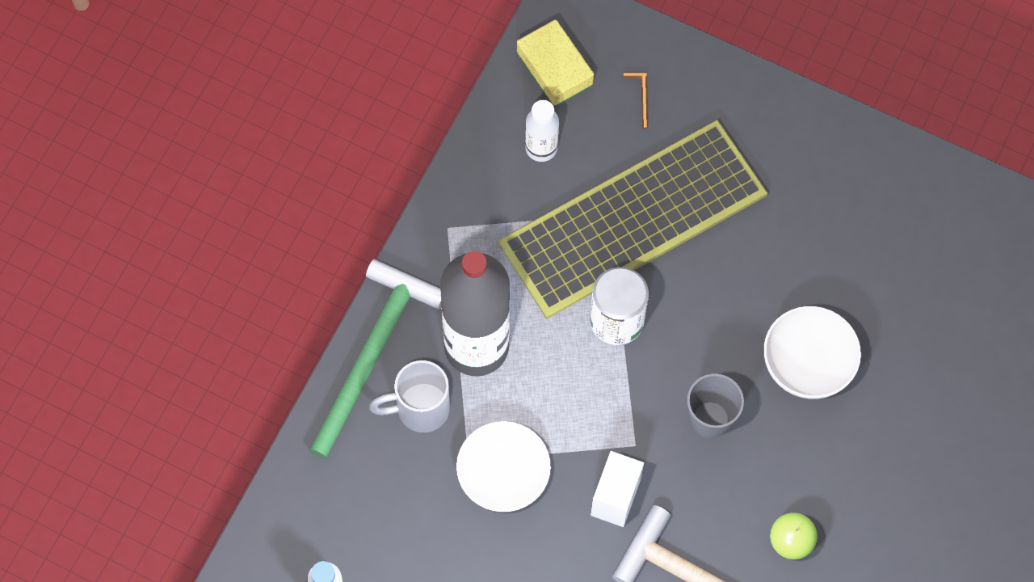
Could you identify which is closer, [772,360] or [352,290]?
[772,360]

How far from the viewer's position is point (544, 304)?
10.518 feet

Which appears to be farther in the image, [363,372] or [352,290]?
[352,290]

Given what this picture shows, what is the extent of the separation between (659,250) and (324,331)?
0.993 metres

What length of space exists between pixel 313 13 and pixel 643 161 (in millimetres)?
1184

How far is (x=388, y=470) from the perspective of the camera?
3137 mm

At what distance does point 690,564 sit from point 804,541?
0.495 ft

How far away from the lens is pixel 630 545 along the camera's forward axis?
308.8cm

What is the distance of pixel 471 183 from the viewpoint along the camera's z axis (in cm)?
328.4

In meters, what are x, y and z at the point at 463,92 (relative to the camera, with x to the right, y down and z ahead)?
(-0.096, -0.356, 4.228)

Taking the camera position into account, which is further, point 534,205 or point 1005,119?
point 1005,119

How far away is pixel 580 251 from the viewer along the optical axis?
10.597 feet

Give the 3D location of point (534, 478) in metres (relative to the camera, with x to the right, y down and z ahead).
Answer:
(0.023, 0.248, 3.124)

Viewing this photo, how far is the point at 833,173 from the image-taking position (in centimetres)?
329.3

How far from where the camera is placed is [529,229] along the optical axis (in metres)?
3.245

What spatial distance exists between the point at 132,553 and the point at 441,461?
975 millimetres

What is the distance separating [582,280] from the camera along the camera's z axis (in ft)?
10.548
